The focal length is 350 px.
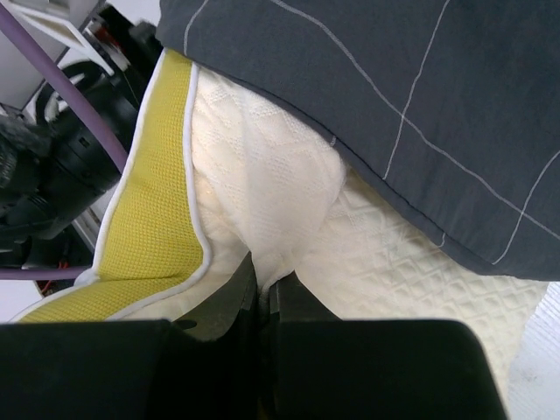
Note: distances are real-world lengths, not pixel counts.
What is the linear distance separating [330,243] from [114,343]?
5.53 inches

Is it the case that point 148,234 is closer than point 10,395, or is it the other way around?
point 10,395

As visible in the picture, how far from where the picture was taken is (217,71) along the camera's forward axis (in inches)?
4.56

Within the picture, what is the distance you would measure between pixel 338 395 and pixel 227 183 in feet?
0.325

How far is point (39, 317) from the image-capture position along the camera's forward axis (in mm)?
108

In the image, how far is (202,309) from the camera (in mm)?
84

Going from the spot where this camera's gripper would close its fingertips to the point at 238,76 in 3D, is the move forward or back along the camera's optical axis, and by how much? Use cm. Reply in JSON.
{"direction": "back", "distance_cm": 3.4}

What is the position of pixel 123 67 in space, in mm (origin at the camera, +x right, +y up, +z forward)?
(-99, 90, 211)

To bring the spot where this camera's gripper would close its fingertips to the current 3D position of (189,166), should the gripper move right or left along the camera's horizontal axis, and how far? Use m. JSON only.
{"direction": "left", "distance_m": 0.028}

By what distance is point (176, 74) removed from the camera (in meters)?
0.122

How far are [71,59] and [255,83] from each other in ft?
1.973

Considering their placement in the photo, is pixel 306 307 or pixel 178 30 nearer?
pixel 306 307

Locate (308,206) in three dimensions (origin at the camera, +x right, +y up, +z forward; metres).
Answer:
(0.010, 0.002, 0.130)

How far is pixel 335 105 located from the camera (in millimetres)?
131

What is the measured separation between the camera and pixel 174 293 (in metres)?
0.122

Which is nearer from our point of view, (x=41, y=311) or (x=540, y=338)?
(x=41, y=311)

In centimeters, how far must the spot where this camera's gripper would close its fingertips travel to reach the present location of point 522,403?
32.4

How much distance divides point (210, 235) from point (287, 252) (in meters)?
0.029

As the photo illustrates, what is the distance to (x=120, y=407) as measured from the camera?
0.028 metres

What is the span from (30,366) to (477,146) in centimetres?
18.5

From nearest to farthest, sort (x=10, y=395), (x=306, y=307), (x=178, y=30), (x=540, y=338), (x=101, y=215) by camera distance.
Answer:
(x=10, y=395)
(x=306, y=307)
(x=178, y=30)
(x=540, y=338)
(x=101, y=215)

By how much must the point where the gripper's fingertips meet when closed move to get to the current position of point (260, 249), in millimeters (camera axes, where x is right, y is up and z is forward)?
(-3, 6, -27)

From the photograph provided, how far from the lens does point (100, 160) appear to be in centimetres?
21.7

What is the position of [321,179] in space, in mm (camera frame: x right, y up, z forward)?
(15, 12, 130)

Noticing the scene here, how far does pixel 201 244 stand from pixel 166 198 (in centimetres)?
2.1

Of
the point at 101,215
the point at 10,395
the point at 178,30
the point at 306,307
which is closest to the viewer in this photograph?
the point at 10,395

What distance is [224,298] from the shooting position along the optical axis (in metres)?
0.090
